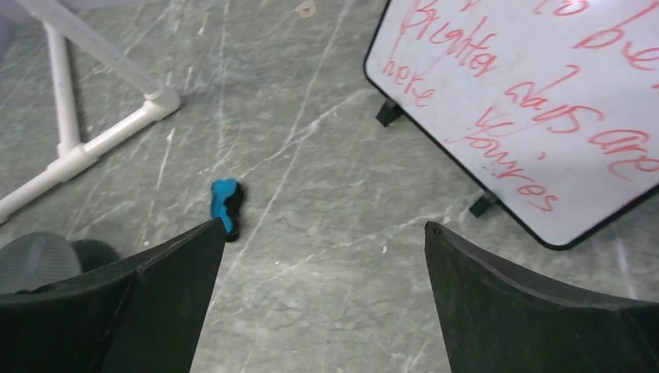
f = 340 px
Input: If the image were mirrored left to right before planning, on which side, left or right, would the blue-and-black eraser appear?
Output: right
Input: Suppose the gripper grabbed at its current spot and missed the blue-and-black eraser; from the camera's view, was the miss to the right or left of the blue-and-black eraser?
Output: right
